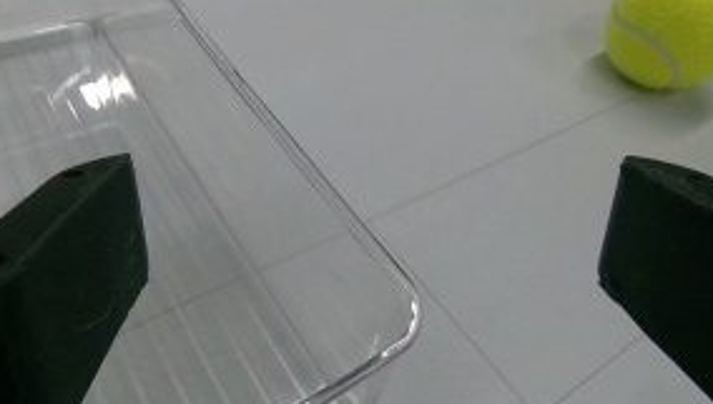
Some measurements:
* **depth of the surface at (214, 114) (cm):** 24
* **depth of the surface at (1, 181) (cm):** 20
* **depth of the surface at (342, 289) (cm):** 19
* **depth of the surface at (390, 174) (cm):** 23
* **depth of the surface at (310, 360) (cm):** 17
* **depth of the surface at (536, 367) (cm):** 18
